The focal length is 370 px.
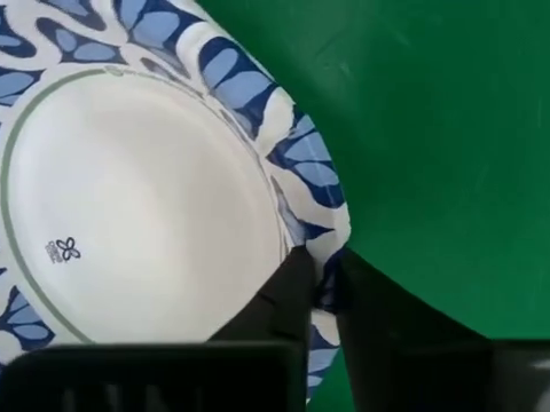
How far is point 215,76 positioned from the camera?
0.305ft

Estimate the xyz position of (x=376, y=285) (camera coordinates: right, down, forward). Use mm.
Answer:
(22, 17, 79)

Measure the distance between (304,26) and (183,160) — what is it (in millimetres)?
64

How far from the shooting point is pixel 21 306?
172 mm

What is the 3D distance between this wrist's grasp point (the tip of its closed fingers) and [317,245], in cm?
1.5

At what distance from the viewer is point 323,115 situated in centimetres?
12.7

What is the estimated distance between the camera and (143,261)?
16.3 cm

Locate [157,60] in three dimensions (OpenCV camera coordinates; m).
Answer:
(-0.035, -0.043, 0.113)

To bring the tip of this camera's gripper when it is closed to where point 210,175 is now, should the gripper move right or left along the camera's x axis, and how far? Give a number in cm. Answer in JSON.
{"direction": "left", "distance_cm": 4.1}

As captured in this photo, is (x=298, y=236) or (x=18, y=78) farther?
(x=18, y=78)

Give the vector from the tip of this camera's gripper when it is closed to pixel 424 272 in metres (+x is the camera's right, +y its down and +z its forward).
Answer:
(0.038, 0.005, 0.024)

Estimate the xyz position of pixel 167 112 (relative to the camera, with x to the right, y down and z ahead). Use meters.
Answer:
(-0.038, -0.034, 0.137)

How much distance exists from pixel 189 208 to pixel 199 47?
0.234 ft

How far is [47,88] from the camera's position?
0.469 ft

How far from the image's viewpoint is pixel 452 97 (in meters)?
0.115

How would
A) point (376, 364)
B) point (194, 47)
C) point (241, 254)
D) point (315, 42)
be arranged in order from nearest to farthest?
point (376, 364)
point (194, 47)
point (315, 42)
point (241, 254)

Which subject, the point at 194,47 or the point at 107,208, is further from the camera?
the point at 107,208

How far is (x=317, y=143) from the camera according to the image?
0.092 m

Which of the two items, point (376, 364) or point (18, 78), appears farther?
point (18, 78)

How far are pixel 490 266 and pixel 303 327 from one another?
0.094m

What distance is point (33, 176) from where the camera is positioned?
164mm

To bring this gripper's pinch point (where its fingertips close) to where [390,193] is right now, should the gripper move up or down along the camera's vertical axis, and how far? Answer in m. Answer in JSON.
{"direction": "up", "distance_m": 0.023}

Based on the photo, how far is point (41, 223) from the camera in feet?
0.558

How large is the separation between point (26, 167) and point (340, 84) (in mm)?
135

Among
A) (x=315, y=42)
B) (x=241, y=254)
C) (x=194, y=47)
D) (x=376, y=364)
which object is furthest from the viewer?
(x=241, y=254)

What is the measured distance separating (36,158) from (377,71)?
0.141 m

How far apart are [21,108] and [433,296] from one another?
0.172 meters
